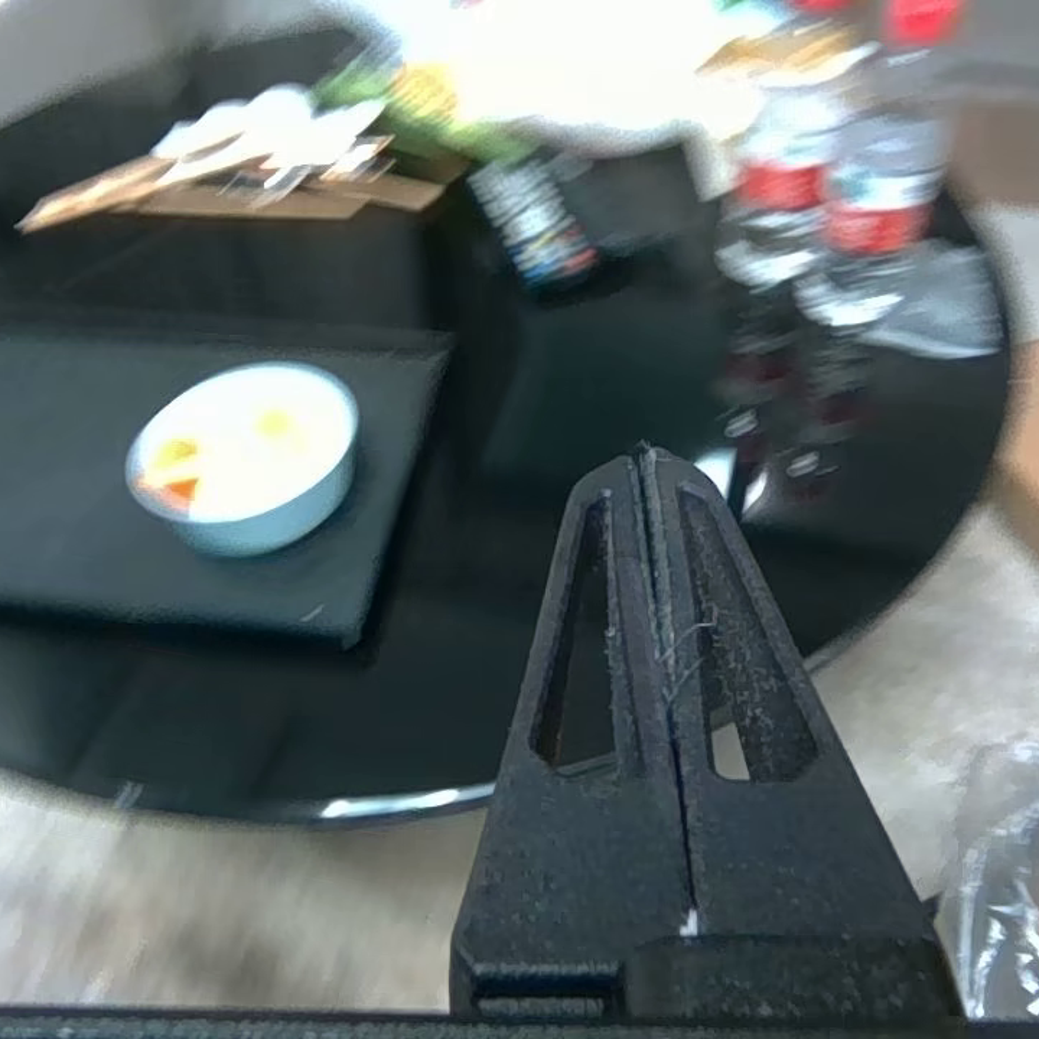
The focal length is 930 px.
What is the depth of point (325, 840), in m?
0.885
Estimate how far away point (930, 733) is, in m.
0.954
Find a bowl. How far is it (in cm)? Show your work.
Position in the image: (240, 456)
Edge pixels: (176, 531), (332, 375)
Size in the image = √((332 − 176)² + (531 − 375)²) = 221 px
Physical size ≈ 13.2 cm
Depth = focal length × physical size / size in the image = 930 × 13.2 / 221 = 55.5 cm
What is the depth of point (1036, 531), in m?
1.076
